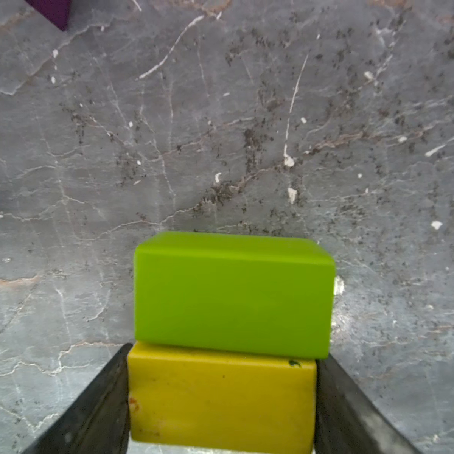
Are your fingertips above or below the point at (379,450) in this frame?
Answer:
Above
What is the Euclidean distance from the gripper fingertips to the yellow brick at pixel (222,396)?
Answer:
0.8 in
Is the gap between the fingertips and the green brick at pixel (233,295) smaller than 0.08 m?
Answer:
Yes
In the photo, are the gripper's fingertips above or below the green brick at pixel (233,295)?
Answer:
Below
